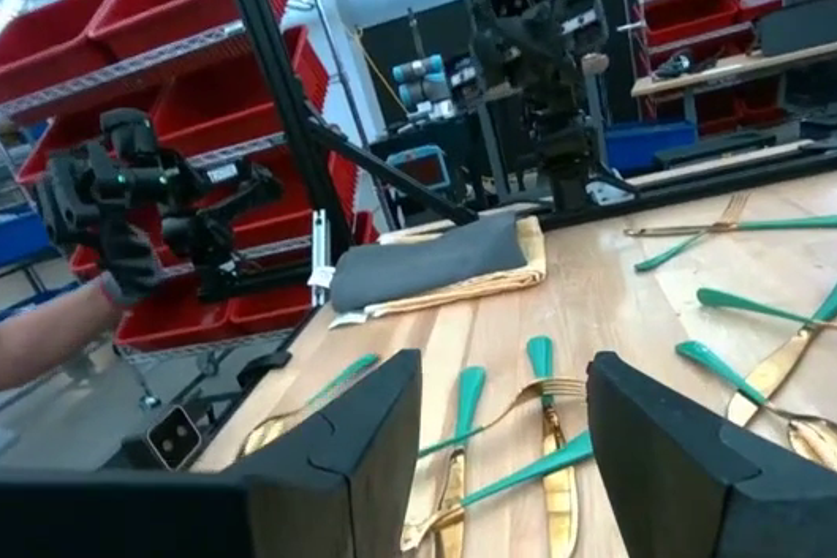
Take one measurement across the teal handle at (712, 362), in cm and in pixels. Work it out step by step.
True span ≈ 7.5 cm
Endpoints: (682, 343), (767, 398)
Span in pixels = √((767 - 682)² + (398 - 343)²) = 101 px
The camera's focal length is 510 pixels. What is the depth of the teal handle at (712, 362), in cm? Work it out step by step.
Distance = focal length × true span / span in pixels = 510 × 7.5 / 101 = 37.9 cm
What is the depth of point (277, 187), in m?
1.053
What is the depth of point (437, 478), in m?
0.341
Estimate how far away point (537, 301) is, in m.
0.547
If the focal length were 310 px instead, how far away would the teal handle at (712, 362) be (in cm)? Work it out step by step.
Distance = focal length × true span / span in pixels = 310 × 7.5 / 101 = 23.0 cm
